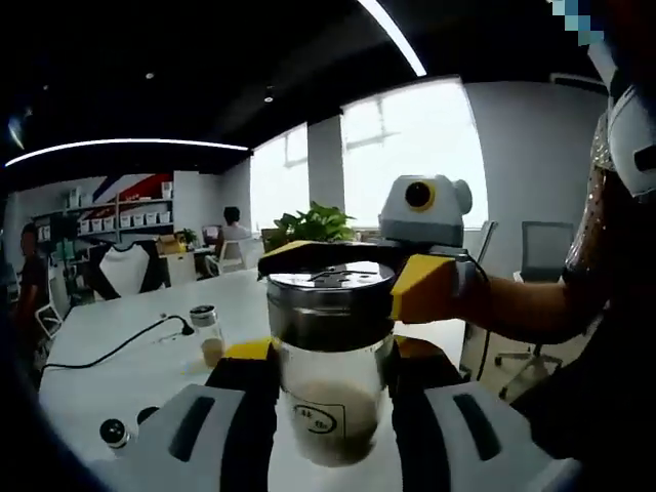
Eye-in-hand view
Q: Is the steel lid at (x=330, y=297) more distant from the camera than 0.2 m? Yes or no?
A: no
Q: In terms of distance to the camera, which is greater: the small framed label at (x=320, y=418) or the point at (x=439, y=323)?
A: the point at (x=439, y=323)
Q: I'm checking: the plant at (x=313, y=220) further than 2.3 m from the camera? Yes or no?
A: no
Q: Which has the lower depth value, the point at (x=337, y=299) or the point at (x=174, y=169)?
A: the point at (x=337, y=299)
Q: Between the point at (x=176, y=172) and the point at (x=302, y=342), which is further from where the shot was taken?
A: the point at (x=176, y=172)
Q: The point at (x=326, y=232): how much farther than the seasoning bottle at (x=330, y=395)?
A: 0.883 m
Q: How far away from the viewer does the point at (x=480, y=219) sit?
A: 1.922 m
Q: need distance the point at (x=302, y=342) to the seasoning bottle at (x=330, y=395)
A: 0.027 m
